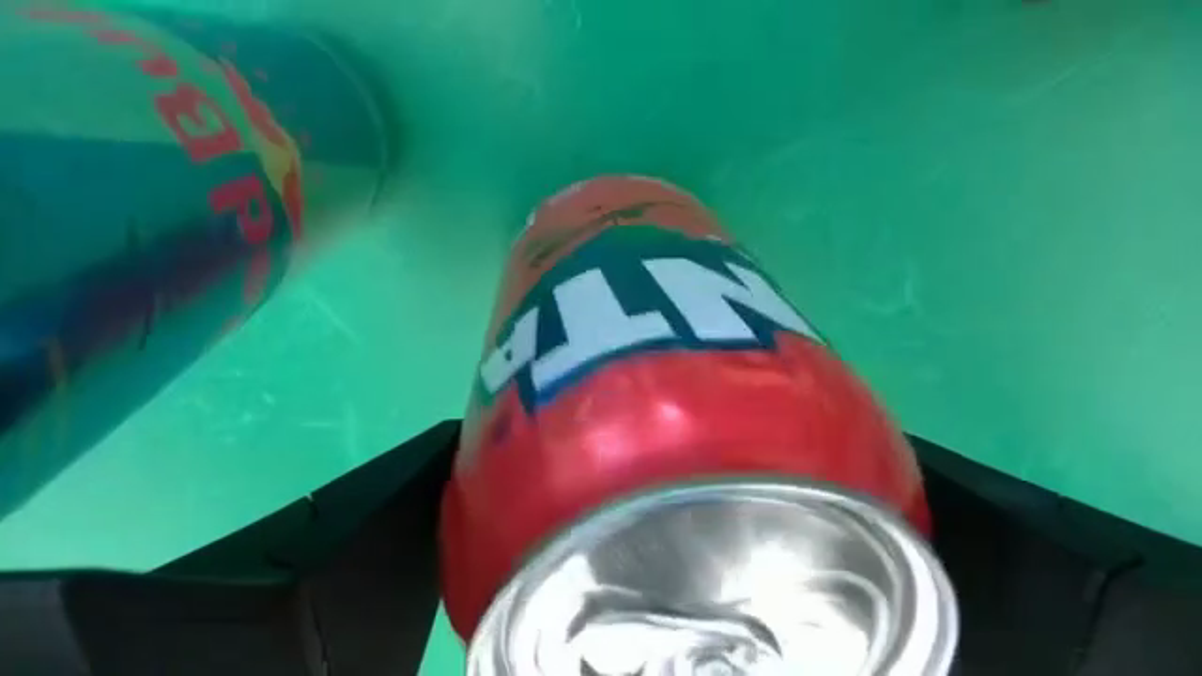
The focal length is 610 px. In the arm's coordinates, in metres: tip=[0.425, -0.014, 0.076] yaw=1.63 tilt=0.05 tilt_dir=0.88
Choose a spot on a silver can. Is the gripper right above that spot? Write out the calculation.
Silver can: at (737, 575)
Spot straight below the gripper: (662, 452)
Gap right in the picture ≈ 0.003 m
Gap up in the picture ≈ 0.012 m (measured parallel to the ground, though from here the point appears below the landing spot)
Picture right, in the arm's axes = (cos(yaw), sin(yaw)) = (cos(1.63), sin(1.63)) = (-0.059, 0.998)
Picture up, in the arm's axes = (-sin(yaw), cos(yaw)) = (-0.998, -0.059)
Move = gap right · picture right + gap up · picture up = 0.003 · (-0.059, 0.998) + 0.012 · (-0.998, -0.059) = (-0.012, 0.002) m
Target = tip + move = (0.425, -0.014) + (-0.012, 0.002) = (0.413, -0.012) m
Distance to move = √((-0.012)² + 0.002²) = 0.012 m
Lined up (within 0.02 m)? 0.012 < 0.02, so yes
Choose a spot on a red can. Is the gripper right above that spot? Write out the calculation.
Red can: at (665, 384)
Spot straight below the gripper: (662, 452)
Gap right in the picture ≈ -0.004 m
Gap up in the picture ≈ 0.029 m
Picture right, in the arm's axes = (cos(yaw), sin(yaw)) = (cos(1.63), sin(1.63)) = (-0.059, 0.998)
Picture up, in the arm's axes = (-sin(yaw), cos(yaw)) = (-0.998, -0.059)
Move = gap right · picture right + gap up · picture up = -0.004 · (-0.059, 0.998) + 0.029 · (-0.998, -0.059) = (-0.029, -0.006) m
Target = tip + move = (0.425, -0.014) + (-0.029, -0.006) = (0.396, -0.020) m
Distance to move = √((-0.029)² + (-0.006)²) = 0.030 m
Lined up (within 0.02 m)? 0.030 ≥ 0.02, so no
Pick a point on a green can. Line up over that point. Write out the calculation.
Green can: at (194, 130)
Spot straight below the gripper: (662, 452)
Gap right in the picture ≈ -0.073 m
Gap up in the picture ≈ 0.055 m
Picture right, in the arm's axes = (cos(yaw), sin(yaw)) = (cos(1.63), sin(1.63)) = (-0.059, 0.998)
Picture up, in the arm's axes = (-sin(yaw), cos(yaw)) = (-0.998, -0.059)
Move = gap right · picture right + gap up · picture up = -0.073 · (-0.059, 0.998) + 0.055 · (-0.998, -0.059) = (-0.051, -0.076) m
Target = tip + move = (0.425, -0.014) + (-0.051, -0.076) = (0.374, -0.090) m
Distance to move = √((-0.051)² + (-0.076)²) = 0.092 m
Lined up before moving (within 0.02 m)? 0.092 ≥ 0.02, so no
